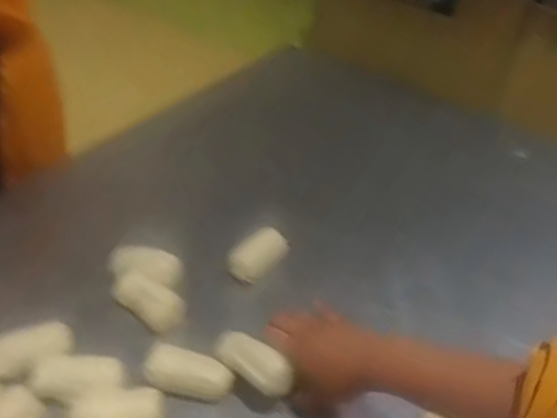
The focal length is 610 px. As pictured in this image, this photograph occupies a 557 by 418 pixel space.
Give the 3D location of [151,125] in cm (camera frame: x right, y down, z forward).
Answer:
(-23.0, -15.2, 109.9)

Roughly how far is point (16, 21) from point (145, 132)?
326mm

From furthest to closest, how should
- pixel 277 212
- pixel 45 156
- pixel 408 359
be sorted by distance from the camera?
pixel 45 156
pixel 277 212
pixel 408 359

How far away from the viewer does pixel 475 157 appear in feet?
2.785

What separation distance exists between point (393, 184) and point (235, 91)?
0.308 meters

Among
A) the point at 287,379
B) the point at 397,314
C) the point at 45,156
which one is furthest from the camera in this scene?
the point at 45,156

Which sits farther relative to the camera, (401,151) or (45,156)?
(45,156)

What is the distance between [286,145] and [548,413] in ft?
2.171

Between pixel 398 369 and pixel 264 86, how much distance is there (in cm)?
59.7

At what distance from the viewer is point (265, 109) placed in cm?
99.5

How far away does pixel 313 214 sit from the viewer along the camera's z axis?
991mm

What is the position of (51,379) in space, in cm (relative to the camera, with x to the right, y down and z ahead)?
(-21.8, 16.4, 58.1)

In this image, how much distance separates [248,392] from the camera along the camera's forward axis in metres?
0.616

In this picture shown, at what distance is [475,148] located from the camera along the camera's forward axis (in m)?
0.845

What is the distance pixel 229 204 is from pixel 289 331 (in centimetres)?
48.5

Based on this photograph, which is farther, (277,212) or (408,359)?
(277,212)

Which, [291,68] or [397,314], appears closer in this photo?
[397,314]

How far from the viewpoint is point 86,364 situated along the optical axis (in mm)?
594

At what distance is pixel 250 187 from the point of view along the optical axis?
1.035m

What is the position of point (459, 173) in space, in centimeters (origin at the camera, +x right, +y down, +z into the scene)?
(25.7, -5.0, 86.9)

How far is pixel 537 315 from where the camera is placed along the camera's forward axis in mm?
785

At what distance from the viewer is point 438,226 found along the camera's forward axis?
2.958 feet

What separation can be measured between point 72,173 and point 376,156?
23.14 inches
